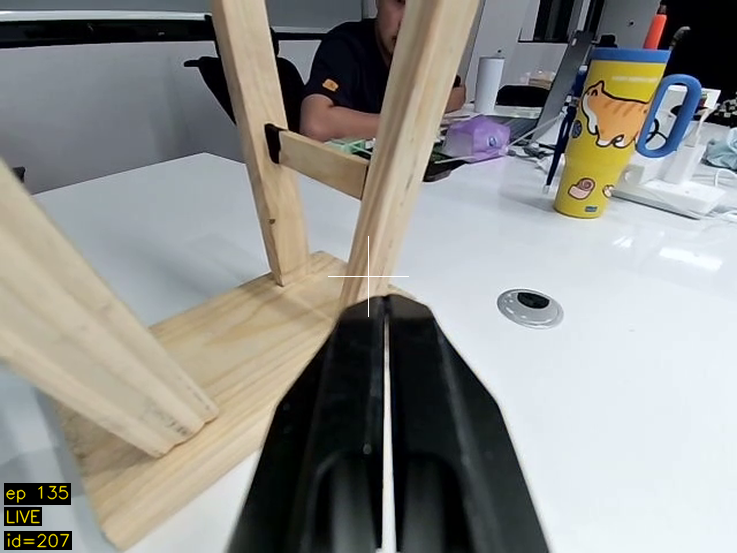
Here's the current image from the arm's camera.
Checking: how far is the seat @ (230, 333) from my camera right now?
25.9 cm, roughly.

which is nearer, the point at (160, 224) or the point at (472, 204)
The nearer one is the point at (160, 224).

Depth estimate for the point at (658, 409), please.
It's roughly 23.9 cm from the lens.

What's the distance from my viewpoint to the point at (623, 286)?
Looks like 36.3 cm.

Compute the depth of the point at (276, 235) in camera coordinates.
Looks like 27.7 cm.

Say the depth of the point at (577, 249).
I'd say 43.0 cm.

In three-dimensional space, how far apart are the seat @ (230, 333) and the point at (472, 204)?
Somewhere around 43.3 cm.

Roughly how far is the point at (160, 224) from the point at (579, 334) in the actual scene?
Around 52.3 cm.

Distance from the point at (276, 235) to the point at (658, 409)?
It comes to 30.2 cm.

